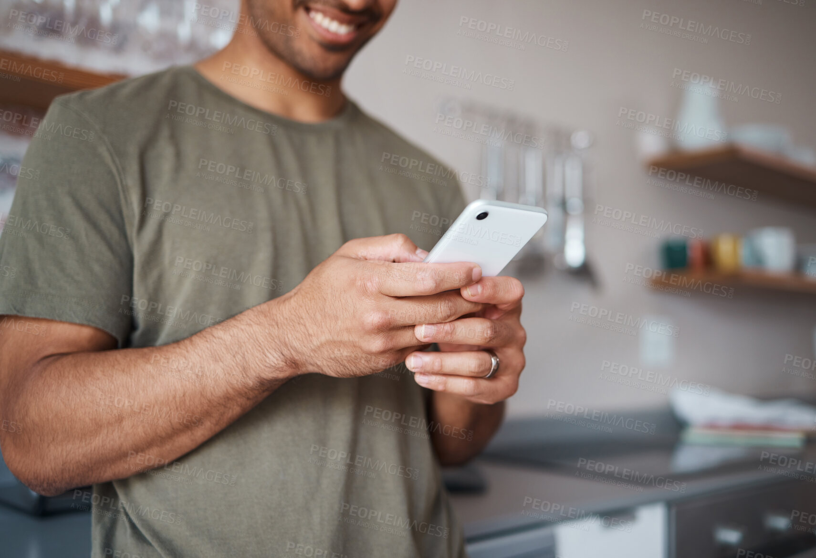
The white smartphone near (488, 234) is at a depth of 594 mm.
